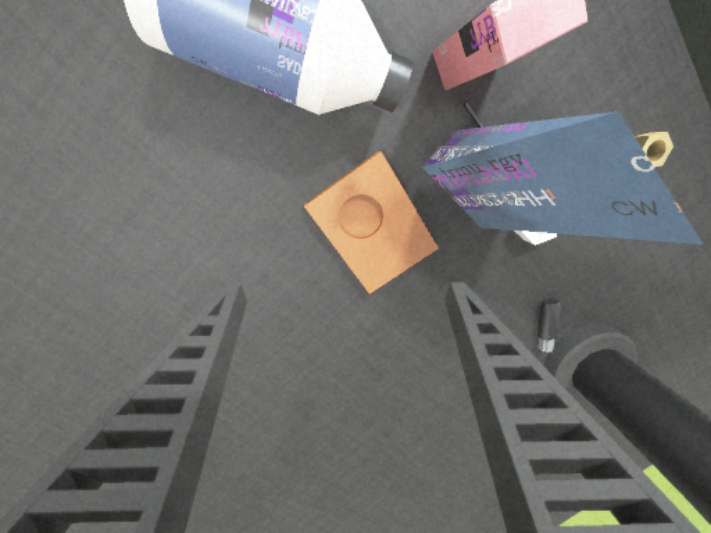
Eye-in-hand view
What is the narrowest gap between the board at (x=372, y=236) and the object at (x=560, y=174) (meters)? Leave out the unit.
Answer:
0.022
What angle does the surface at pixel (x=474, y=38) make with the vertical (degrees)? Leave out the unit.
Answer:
0
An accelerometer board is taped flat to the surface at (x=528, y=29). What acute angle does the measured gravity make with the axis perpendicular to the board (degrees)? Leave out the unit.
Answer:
0
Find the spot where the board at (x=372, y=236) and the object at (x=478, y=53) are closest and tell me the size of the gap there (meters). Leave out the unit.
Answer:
0.063
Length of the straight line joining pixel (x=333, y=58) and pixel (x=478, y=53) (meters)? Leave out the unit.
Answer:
0.080
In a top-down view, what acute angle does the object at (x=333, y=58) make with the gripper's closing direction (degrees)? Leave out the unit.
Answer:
20
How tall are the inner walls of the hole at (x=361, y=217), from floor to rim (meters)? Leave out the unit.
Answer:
0.005
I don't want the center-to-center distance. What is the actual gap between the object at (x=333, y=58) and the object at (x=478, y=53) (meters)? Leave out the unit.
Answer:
0.027
